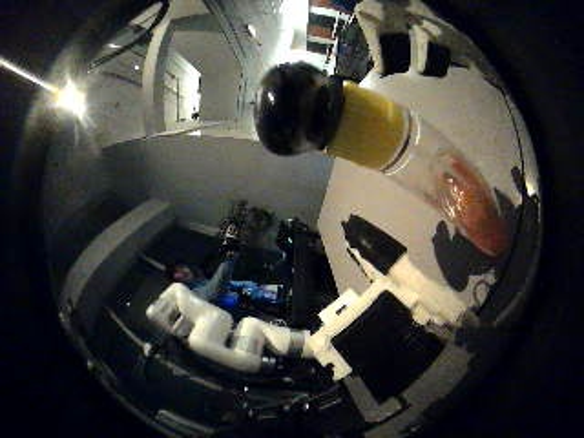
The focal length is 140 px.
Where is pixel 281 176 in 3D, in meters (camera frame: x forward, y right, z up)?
(1.810, -0.111, 0.534)

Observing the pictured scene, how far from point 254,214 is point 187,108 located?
3923mm

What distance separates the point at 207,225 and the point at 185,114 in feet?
11.69

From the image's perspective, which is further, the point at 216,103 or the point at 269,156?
the point at 216,103

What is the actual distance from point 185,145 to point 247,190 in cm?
126.2

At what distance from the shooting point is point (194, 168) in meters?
1.82

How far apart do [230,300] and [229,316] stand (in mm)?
515

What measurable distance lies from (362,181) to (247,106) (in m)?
3.82

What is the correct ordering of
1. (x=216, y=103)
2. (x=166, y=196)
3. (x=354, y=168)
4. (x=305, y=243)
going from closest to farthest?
(x=354, y=168) < (x=305, y=243) < (x=166, y=196) < (x=216, y=103)

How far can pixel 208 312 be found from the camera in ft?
0.98

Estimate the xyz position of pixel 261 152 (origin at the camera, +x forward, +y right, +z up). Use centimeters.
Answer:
(166.3, -36.7, 82.0)

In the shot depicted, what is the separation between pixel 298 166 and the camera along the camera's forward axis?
1728 mm

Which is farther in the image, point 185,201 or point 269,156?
point 185,201

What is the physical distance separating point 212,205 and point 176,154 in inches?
42.82

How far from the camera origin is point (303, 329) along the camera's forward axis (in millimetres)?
364

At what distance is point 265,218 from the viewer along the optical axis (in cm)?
217.3

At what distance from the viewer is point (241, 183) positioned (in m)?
1.91

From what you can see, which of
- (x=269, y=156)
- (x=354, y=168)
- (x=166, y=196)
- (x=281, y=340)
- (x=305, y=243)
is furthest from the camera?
(x=166, y=196)

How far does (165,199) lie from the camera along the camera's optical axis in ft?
7.17

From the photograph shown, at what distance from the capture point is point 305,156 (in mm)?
1652

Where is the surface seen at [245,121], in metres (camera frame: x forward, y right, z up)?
(2.987, -1.146, 2.419)

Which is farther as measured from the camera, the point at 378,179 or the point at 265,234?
the point at 265,234

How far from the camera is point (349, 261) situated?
374 mm
